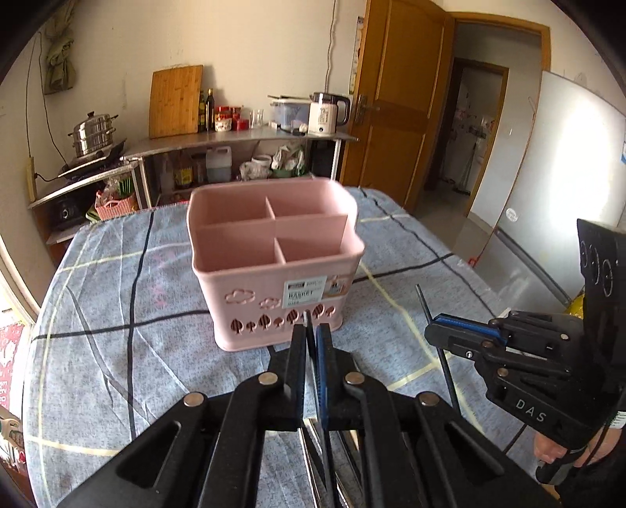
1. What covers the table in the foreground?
The table is covered with a grey-blue cloth that has dark and yellowish lines.
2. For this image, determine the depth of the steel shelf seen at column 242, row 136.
approximately 99.9 cm
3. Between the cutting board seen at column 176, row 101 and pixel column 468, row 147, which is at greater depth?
pixel column 468, row 147
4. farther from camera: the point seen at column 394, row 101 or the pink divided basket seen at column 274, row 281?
the point seen at column 394, row 101
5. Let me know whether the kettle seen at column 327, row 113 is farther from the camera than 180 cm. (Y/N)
N
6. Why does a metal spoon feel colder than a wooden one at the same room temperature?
Metal conducts heat away from your hand faster than wood does.
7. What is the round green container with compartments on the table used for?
It's pink and boxy, not round and green; its use isn't shown.
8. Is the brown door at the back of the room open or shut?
The brown door is open.
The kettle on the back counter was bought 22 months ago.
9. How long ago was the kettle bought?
22 months ago
